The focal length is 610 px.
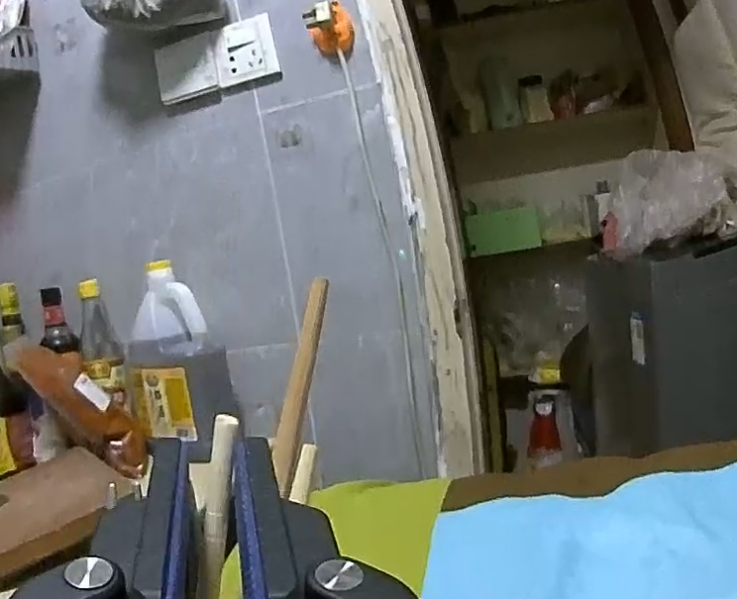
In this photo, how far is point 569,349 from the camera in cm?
166.9

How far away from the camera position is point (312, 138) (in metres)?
0.738

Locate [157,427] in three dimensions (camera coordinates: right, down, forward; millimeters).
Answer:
(-259, 161, 715)

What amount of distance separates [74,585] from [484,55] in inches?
81.95

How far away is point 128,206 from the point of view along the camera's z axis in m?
0.792

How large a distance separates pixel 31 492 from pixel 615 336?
1.175 m

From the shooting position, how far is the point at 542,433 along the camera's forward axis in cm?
165.2

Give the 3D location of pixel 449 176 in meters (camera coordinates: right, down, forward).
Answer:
(0.113, -0.162, 0.810)

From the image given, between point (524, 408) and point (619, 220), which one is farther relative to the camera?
point (524, 408)

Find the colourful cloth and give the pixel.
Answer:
[703,574]

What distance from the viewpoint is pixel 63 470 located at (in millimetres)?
561

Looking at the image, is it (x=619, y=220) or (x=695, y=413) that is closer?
(x=695, y=413)

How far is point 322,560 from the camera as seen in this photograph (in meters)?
0.085

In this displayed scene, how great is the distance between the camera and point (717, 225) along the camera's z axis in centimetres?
106.0

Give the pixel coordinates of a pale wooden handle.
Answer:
(211, 584)

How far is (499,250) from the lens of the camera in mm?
1832

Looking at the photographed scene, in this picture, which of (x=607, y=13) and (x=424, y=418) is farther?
(x=607, y=13)

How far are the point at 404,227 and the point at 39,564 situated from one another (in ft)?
1.773

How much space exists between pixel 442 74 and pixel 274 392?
146.1cm
